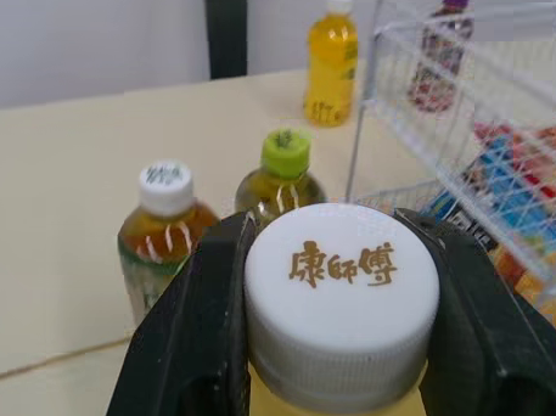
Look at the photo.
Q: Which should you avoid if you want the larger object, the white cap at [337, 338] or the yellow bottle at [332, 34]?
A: the white cap
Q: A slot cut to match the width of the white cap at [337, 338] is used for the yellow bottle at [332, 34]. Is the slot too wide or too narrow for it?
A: too narrow
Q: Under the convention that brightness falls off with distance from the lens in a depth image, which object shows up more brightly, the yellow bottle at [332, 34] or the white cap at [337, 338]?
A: the white cap
